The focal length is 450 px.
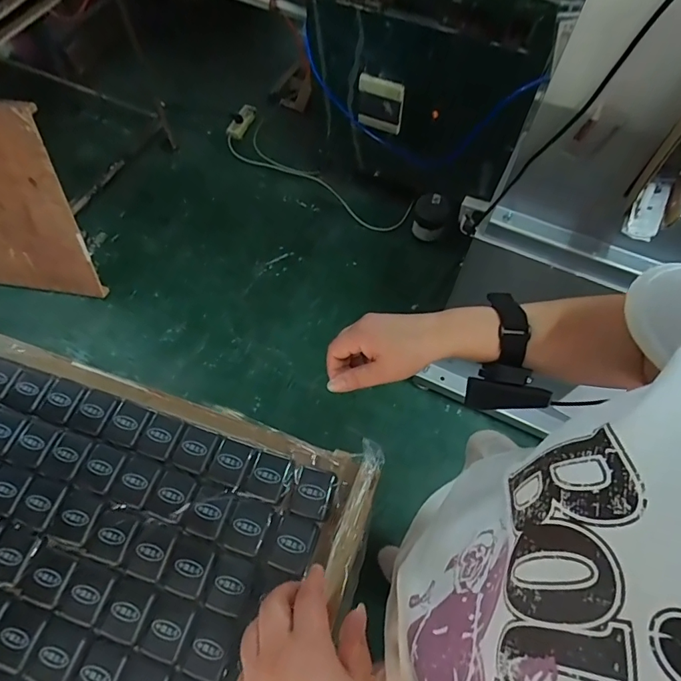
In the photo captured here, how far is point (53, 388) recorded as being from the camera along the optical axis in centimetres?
46.4

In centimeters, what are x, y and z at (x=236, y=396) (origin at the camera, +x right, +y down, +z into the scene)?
(-31.0, 16.5, 135.0)

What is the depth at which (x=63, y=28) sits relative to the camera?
1708mm

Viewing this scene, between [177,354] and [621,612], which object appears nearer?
[621,612]

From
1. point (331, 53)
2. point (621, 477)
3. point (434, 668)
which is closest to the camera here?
point (621, 477)

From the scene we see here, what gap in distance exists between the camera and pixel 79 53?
176.7 cm

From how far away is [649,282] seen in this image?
324 mm

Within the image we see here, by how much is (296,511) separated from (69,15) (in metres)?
2.014

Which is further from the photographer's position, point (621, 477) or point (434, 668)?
point (434, 668)

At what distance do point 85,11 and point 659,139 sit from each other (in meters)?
1.841

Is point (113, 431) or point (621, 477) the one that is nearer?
point (621, 477)

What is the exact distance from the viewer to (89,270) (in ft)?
4.763

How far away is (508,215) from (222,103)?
1428 mm

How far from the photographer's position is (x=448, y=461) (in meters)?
1.298

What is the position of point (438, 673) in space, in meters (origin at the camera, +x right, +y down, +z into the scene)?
(0.052, 0.177, 0.242)

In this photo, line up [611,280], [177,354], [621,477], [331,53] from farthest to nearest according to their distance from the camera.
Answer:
1. [177,354]
2. [331,53]
3. [611,280]
4. [621,477]

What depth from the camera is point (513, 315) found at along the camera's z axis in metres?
0.409

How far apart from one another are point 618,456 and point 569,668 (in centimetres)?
8.5

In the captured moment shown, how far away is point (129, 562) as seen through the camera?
0.391 meters

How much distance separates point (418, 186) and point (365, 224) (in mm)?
227

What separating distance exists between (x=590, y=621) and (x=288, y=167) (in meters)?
1.751

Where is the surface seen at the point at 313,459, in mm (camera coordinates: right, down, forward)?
(-25, 111, 427)

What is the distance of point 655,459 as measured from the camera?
0.187 m
